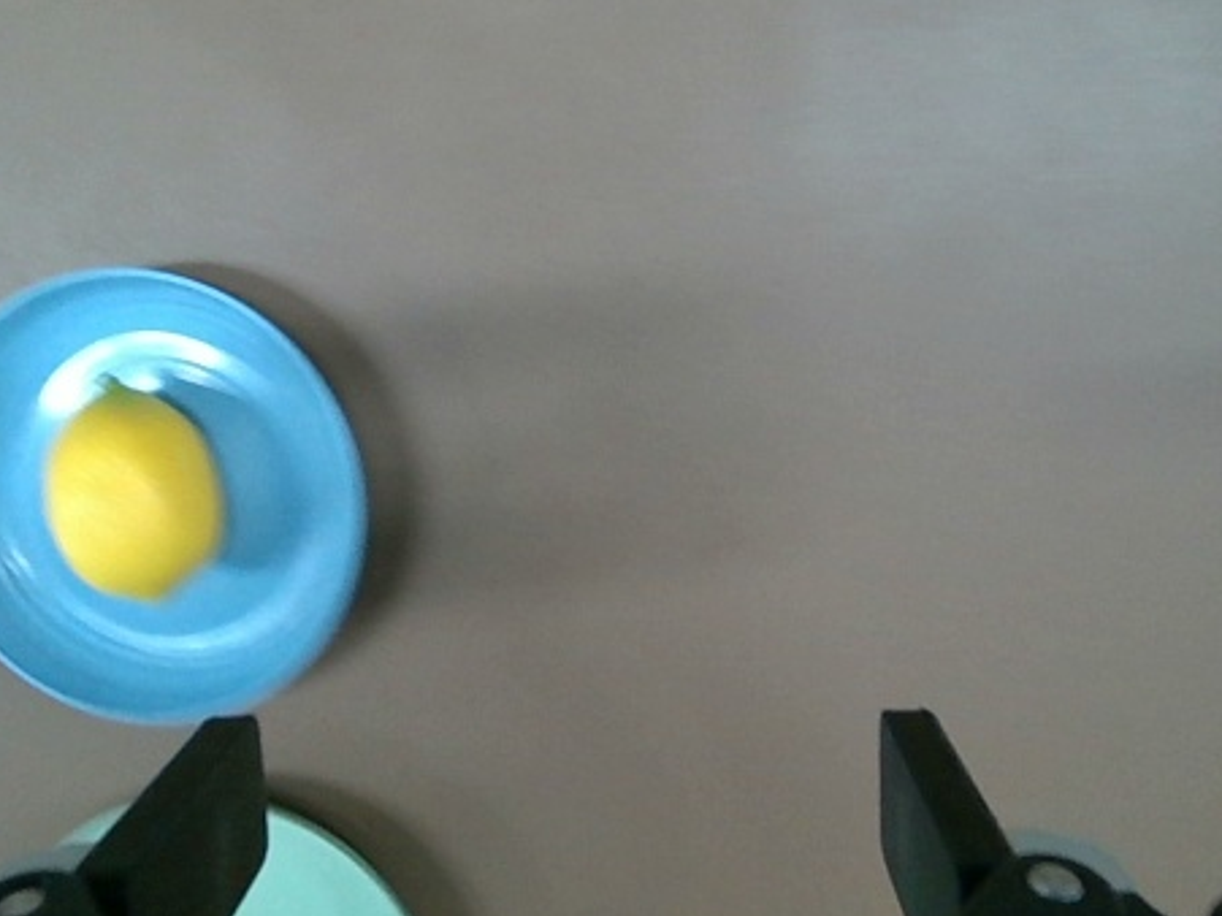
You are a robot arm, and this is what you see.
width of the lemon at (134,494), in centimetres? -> 7 centimetres
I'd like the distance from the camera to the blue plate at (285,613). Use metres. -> 0.44 metres
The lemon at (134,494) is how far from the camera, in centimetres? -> 39 centimetres
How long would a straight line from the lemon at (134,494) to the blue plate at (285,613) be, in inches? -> 3 inches
